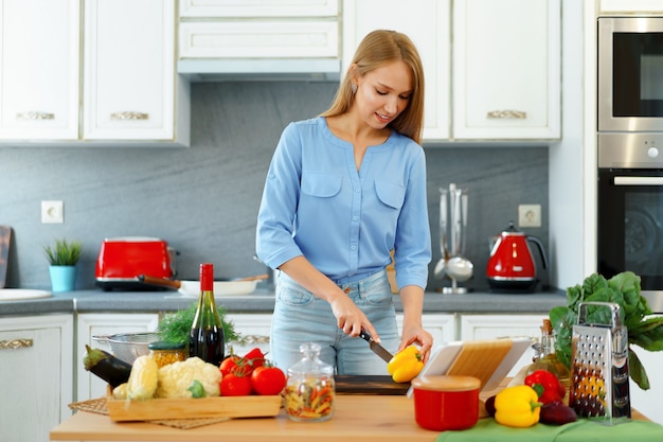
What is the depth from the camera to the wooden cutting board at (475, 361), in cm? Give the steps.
Edges: (509, 339), (481, 387)
Actual size parallel to the image plane: about 10.1 cm
Apparent size = sqrt((509 - 481)^2 + (387 - 339)^2) = 56 px
Focal length: about 830 px
Distance from the camera = focal length * actual size / apparent size = 830 * 10.1 / 56 = 149.7 cm
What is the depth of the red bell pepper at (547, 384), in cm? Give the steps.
Edges: (534, 371), (561, 402)
Actual size parallel to the image plane: about 7.4 cm
Apparent size = sqrt((561 - 534)^2 + (402 - 371)^2) = 41 px
Distance from the camera = focal length * actual size / apparent size = 830 * 7.4 / 41 = 149.8 cm
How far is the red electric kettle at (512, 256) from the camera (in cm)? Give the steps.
Edges: (512, 221), (512, 290)
Actual size parallel to the image plane: about 28.3 cm
Apparent size = 290 - 221 = 69 px
Distance from the camera = focal length * actual size / apparent size = 830 * 28.3 / 69 = 340.4 cm
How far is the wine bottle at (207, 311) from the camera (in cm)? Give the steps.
Edges: (206, 263), (206, 362)
Actual size parallel to the image plane: about 19.9 cm
Apparent size = 362 - 263 = 99 px
Distance from the camera = focal length * actual size / apparent size = 830 * 19.9 / 99 = 166.8 cm
